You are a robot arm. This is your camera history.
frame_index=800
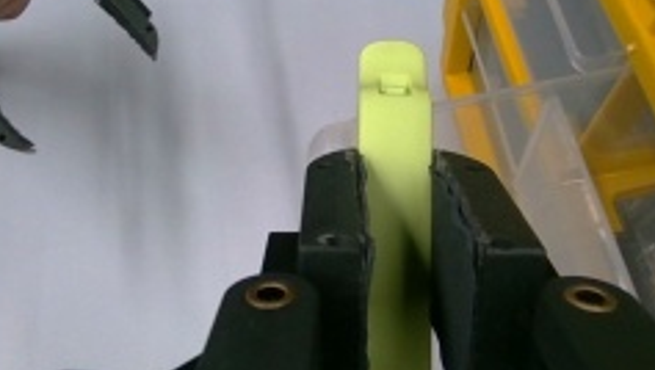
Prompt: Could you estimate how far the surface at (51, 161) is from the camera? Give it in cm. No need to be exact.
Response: 41 cm.

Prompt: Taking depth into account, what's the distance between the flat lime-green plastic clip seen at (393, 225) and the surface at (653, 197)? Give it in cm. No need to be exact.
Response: 21 cm.

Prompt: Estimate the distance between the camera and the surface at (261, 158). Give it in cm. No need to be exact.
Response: 40 cm.

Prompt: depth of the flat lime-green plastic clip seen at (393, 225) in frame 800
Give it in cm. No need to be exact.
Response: 9 cm.

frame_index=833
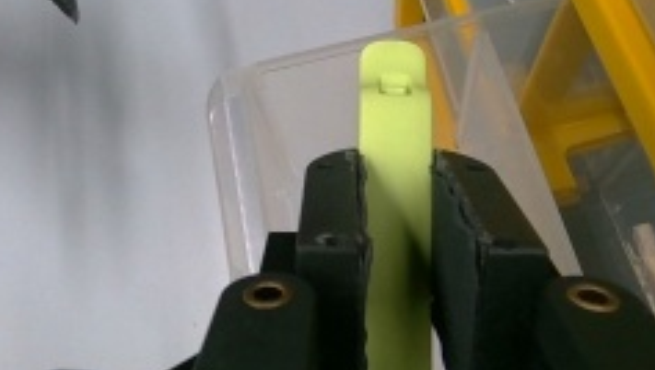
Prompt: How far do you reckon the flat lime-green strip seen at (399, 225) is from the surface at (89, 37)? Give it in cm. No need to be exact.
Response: 38 cm.

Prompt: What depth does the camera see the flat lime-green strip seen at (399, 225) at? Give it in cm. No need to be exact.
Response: 9 cm.

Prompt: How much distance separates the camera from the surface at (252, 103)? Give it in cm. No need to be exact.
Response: 16 cm.

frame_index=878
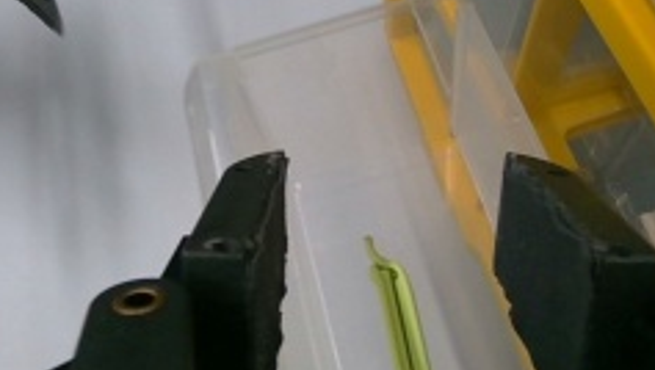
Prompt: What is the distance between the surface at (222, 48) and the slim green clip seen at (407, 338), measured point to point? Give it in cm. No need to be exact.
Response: 27 cm.

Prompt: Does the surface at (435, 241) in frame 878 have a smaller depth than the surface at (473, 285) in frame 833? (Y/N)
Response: N.

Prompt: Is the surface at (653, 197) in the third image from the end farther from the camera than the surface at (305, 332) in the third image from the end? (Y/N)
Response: Y.

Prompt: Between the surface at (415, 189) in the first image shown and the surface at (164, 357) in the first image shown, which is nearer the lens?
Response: The surface at (415, 189) in the first image shown.

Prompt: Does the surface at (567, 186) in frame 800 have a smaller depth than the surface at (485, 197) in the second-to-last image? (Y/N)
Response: N.

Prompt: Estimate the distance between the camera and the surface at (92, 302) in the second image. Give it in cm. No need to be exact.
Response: 34 cm.

